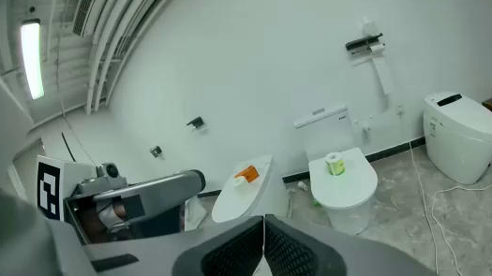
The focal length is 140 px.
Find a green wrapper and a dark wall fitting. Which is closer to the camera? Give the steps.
Green wrapper: pixel (335, 165), depth ~ 74.0 cm
Dark wall fitting: pixel (365, 43), depth ~ 81.6 cm
Compare the depths: 74.0 < 81.6
Closer: green wrapper
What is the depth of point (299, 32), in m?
0.948
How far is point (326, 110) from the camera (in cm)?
88.3
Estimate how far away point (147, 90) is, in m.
1.596
